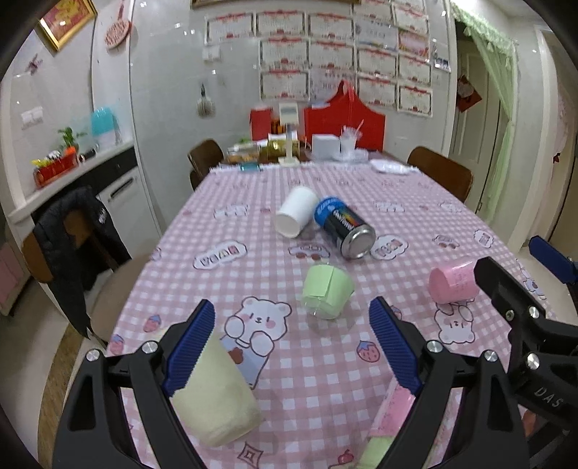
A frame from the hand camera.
What's the z-distance of the pink checked tablecloth at (314,375) from the camera? Approximately 203 mm
which is nearer, the pink cup at (453,283) or the pale yellow cup at (217,400) The pale yellow cup
which is nearer, the surface at (455,212) or the white paper cup at (296,215) The white paper cup at (296,215)
Tell which is farther away: the green cup at (327,295) or the surface at (413,374). The green cup at (327,295)
Depth to the surface at (365,97), please. Approximately 1037 mm
